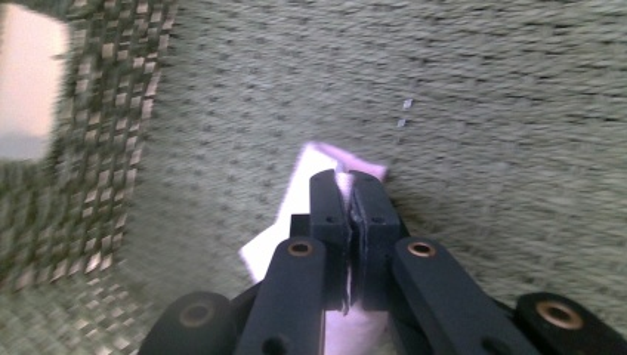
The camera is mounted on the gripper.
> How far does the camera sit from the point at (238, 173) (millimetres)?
209
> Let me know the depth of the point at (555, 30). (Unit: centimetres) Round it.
14
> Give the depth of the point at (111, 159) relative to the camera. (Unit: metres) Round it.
0.23
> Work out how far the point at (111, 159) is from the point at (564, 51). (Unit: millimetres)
270
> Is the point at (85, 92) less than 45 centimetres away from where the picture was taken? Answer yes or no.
yes
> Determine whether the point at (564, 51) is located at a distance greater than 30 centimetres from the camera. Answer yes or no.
no
